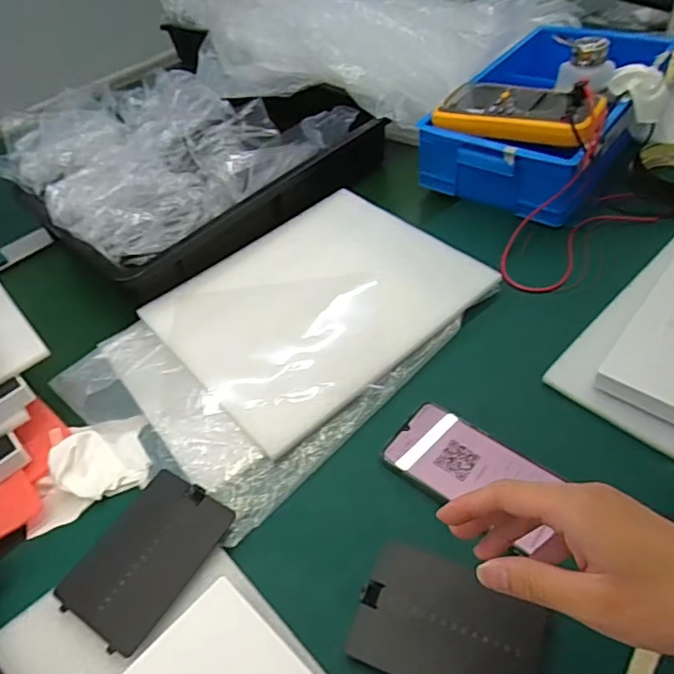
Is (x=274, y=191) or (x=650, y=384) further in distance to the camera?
(x=274, y=191)

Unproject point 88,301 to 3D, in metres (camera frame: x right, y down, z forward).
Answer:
(-0.325, -0.046, 0.729)

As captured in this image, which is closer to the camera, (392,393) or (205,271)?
(392,393)

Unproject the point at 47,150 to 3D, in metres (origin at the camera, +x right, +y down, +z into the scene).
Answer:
(-0.345, -0.223, 0.667)

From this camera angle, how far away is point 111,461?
487 mm

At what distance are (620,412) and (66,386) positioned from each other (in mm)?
513

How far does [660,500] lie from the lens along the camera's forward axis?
41.9cm

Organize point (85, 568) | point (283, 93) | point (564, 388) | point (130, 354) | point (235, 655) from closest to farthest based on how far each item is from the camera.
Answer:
point (235, 655) → point (85, 568) → point (564, 388) → point (130, 354) → point (283, 93)

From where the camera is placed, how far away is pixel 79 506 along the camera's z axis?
469 mm

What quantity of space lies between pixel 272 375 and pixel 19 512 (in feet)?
0.78

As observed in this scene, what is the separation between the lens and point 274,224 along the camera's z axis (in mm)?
684

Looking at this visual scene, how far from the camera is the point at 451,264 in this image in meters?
0.59

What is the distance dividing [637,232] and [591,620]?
50.1 cm

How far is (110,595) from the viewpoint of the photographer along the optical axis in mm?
400

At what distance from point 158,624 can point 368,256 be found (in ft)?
1.33

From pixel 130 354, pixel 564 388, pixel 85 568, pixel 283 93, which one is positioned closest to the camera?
pixel 85 568

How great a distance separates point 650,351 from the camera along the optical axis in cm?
47.7

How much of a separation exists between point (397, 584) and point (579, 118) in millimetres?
499

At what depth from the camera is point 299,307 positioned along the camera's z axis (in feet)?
1.91

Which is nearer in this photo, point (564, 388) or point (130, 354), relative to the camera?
point (564, 388)

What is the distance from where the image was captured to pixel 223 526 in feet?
1.41

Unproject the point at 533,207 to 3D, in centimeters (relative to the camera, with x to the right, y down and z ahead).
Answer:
(22.3, -14.7, 63.8)

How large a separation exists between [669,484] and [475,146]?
0.40 meters
